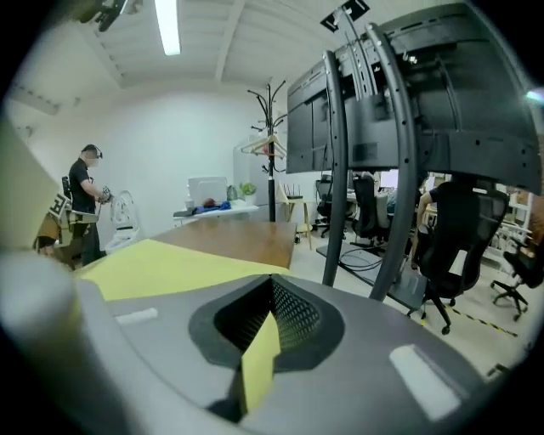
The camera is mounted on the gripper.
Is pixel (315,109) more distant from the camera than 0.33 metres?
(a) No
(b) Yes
b

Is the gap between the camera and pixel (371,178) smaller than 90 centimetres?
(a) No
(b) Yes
a

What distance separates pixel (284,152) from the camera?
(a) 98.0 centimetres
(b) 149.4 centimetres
a

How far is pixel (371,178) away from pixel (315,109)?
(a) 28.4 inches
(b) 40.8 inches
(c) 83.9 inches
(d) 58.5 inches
b

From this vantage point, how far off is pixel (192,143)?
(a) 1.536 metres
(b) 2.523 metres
a

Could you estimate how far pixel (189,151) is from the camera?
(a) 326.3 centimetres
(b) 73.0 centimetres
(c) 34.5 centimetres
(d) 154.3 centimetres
d

